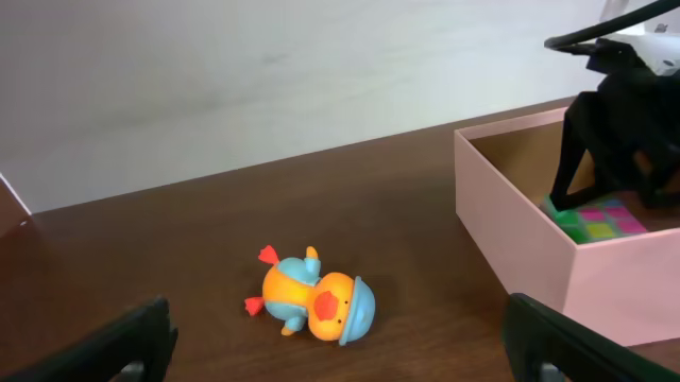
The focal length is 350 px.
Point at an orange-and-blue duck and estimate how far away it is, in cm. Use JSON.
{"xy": [329, 301], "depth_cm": 26.9}
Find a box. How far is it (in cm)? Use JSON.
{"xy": [606, 281], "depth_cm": 19.8}
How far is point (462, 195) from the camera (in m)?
0.36
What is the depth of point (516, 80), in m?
0.60
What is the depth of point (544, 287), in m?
0.23
